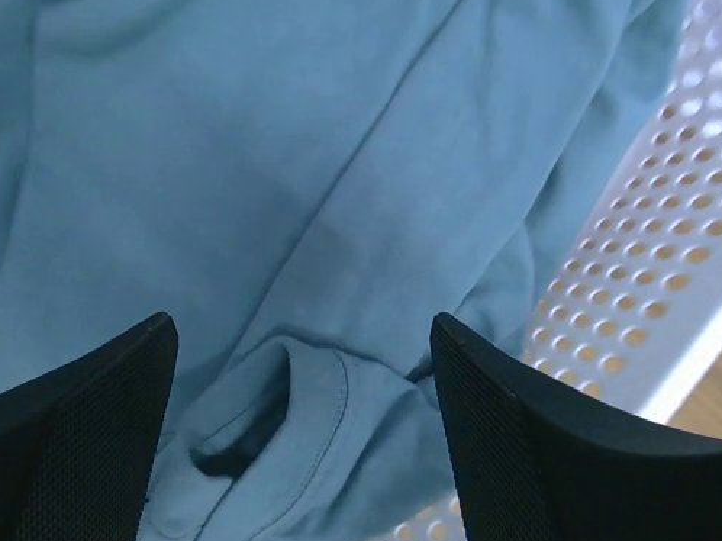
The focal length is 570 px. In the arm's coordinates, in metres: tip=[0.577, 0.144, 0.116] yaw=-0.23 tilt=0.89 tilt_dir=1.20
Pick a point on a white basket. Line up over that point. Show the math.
White basket: pixel (679, 248)
Where the gripper would land: (282, 308)
Error right in the image: about 0.129 m
Error up in the image: about 0.019 m
Image right, in the arm's axes = (cos(yaw), sin(yaw)) = (cos(-0.23), sin(-0.23)) = (0.974, -0.228)
Image up, in the arm's axes = (-sin(yaw), cos(yaw)) = (0.228, 0.974)
Move = error right * image right + error up * image up = 0.129 * (0.974, -0.228) + 0.019 * (0.228, 0.974) = (0.130, -0.011) m
Goal = tip + move = (0.577, 0.144) + (0.130, -0.011) = (0.707, 0.133) m
Distance to move = sqrt(0.130^2 + (-0.011)^2) = 0.130 m
Lined up already (within 0.02 m)? 0.130 >= 0.02, so no
